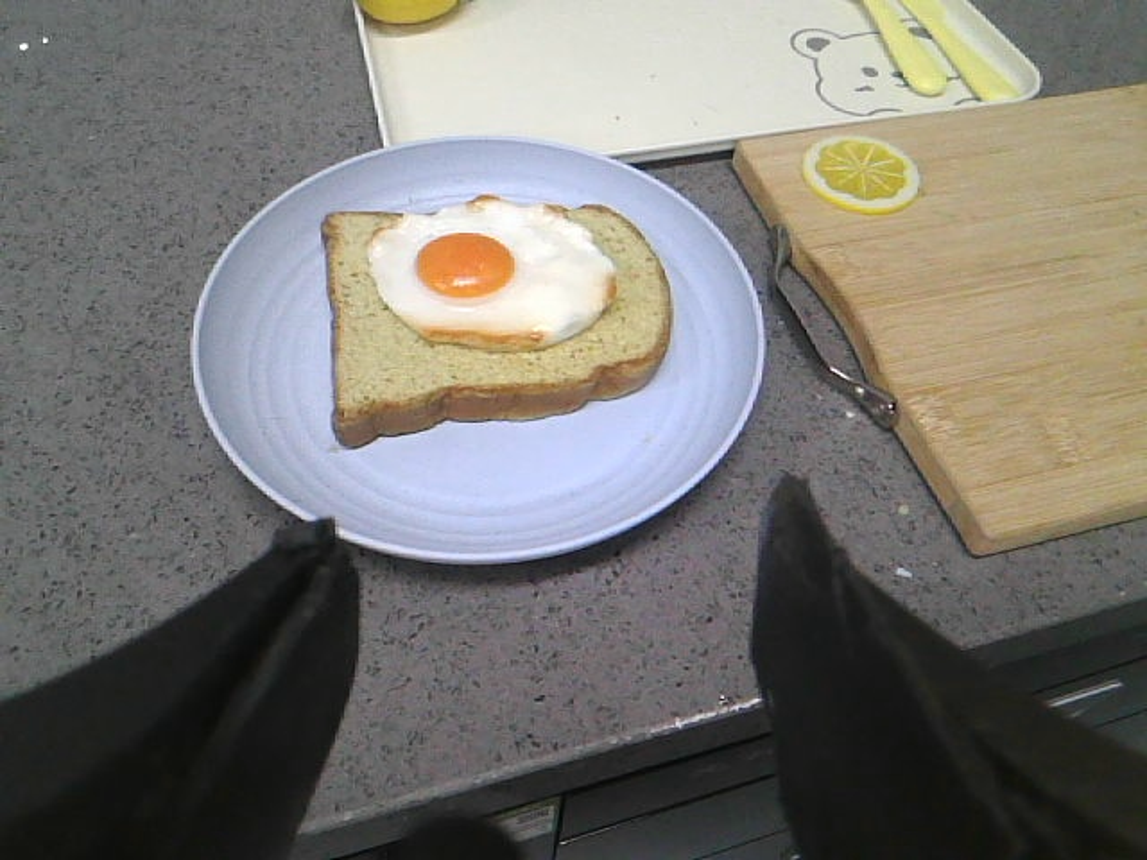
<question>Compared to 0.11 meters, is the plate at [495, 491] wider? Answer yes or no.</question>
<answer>Yes.</answer>
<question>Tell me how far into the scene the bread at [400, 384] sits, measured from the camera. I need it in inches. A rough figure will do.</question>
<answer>13 inches.</answer>
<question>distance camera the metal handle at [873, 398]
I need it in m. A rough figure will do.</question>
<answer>0.36 meters.</answer>
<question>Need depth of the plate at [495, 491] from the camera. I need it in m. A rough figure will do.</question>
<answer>0.33 meters.</answer>
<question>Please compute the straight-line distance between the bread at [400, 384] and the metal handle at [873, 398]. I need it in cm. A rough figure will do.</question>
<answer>19 centimeters.</answer>
